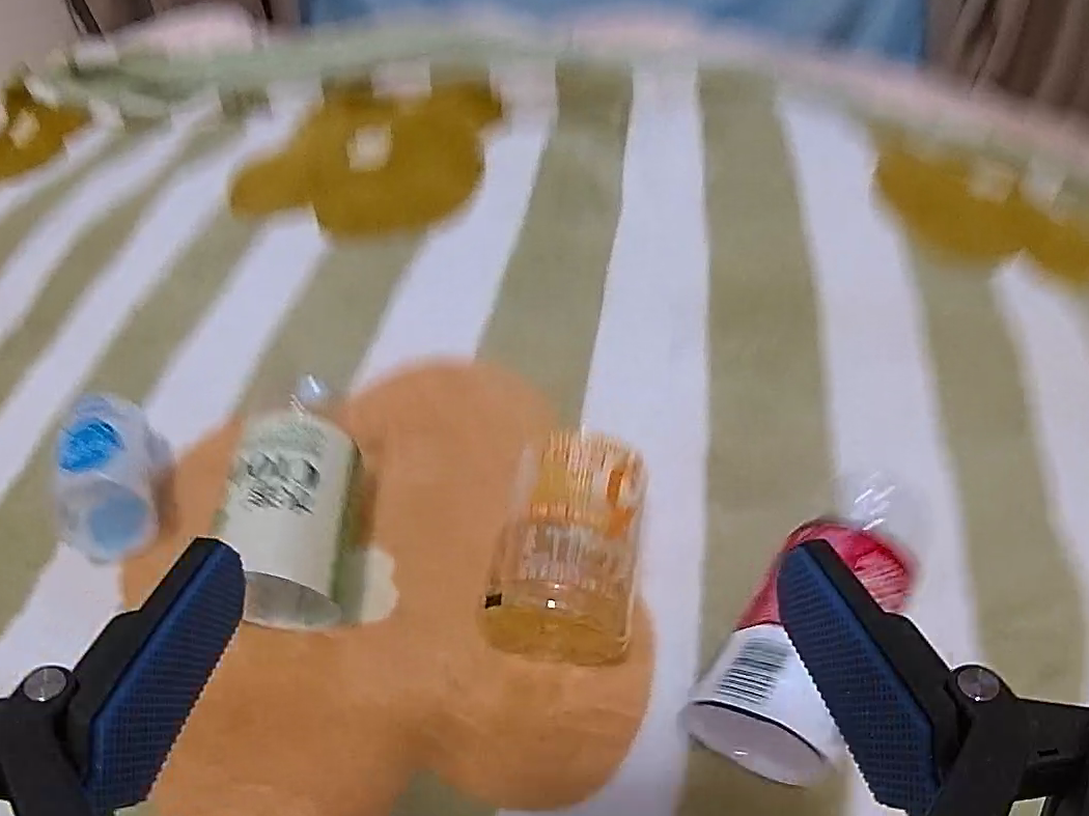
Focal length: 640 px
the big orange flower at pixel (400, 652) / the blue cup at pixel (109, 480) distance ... 167 mm
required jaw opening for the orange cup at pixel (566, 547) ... 54 mm
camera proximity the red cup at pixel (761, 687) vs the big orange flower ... the red cup
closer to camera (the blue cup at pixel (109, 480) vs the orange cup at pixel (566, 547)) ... the orange cup
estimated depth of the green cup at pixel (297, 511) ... 254 mm
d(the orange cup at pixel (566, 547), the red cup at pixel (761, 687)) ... 88 mm
